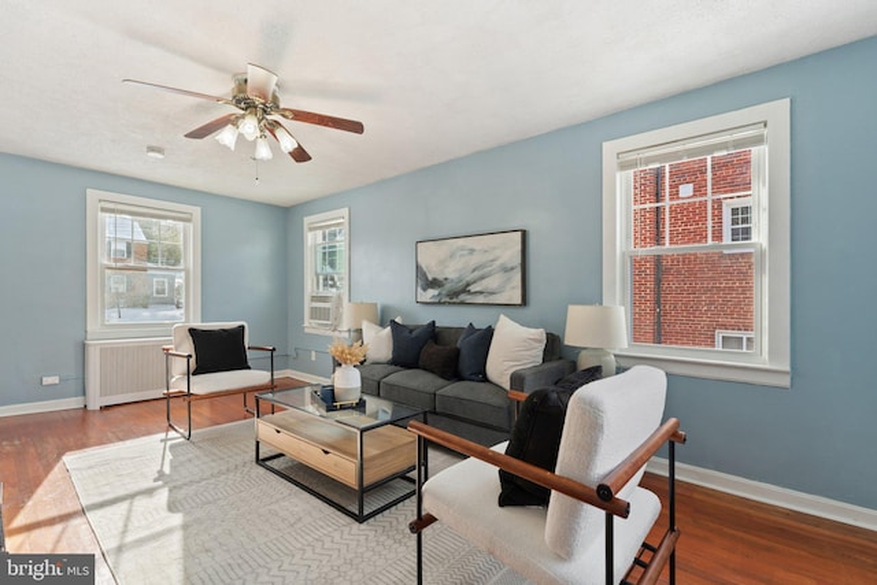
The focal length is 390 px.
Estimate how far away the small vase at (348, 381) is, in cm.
271.3
